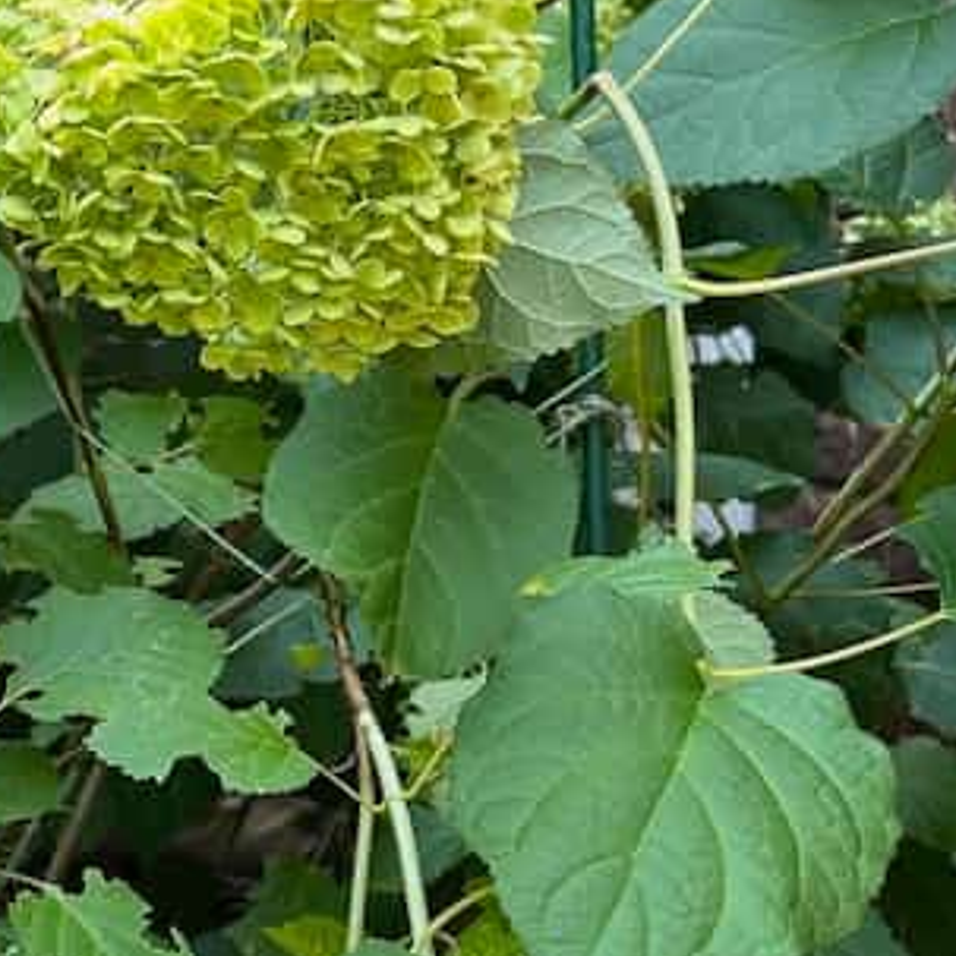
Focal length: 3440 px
The green stem near x=676, y=304 vs the green metal garden stake near x=585, y=48, which is nearer the lens?
Answer:
green stem
Find the true width of the green stem near x=676, y=304. Report lengths in millimetres. No need to be exact. Just the number.
Answer:
7
